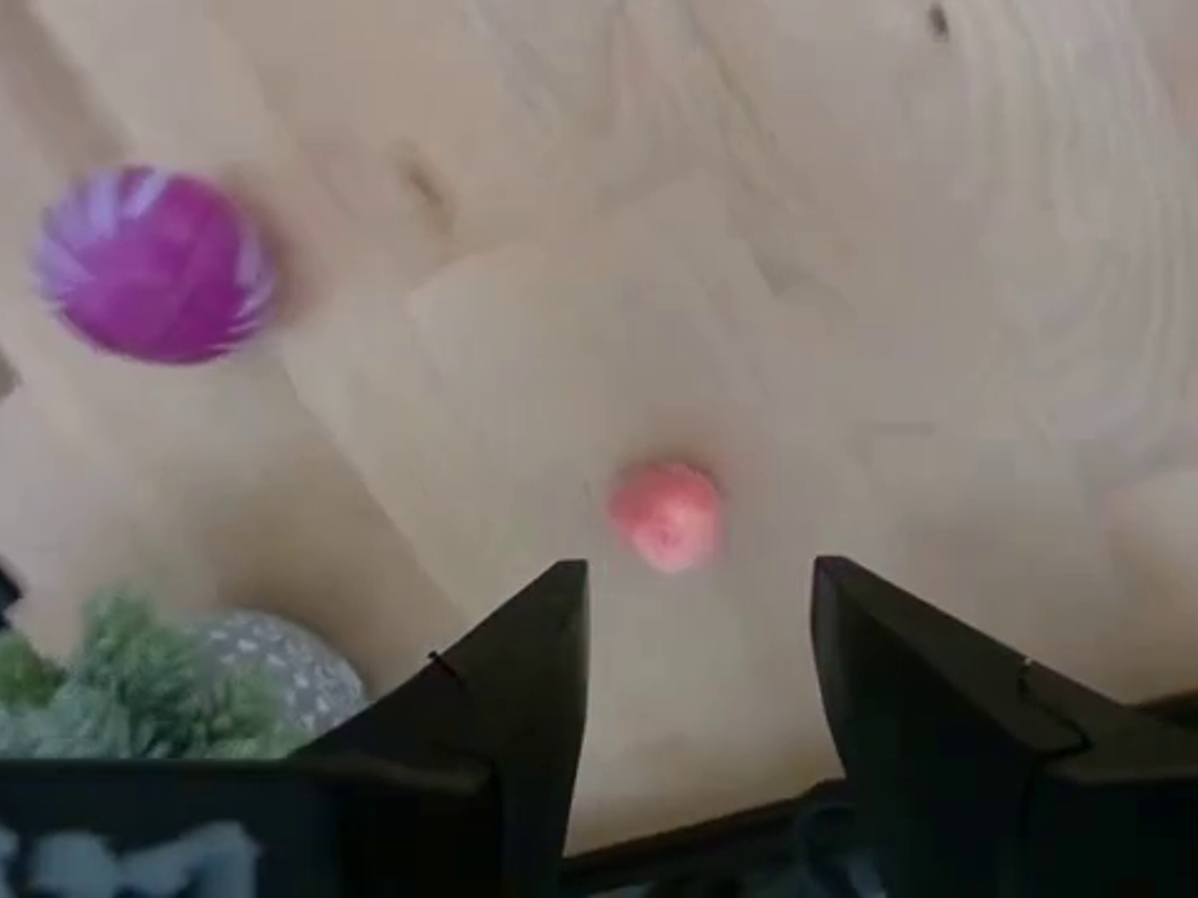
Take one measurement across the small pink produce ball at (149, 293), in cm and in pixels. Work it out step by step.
Actual size ≈ 4.8 cm
Opposite edges: (133, 358), (179, 176)
Apparent size = √((179 - 133)² + (358 - 176)²) = 188 px
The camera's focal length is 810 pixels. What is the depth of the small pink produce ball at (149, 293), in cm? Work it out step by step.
Distance from the camera = focal length · actual size / apparent size = 810 · 4.8 / 188 = 20.7 cm
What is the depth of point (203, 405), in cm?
26.0
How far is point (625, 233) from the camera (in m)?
0.210
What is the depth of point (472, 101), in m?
0.205
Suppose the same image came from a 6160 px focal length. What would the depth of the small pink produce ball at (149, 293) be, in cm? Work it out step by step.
Distance from the camera = focal length · actual size / apparent size = 6160 · 4.8 / 188 = 157.3 cm
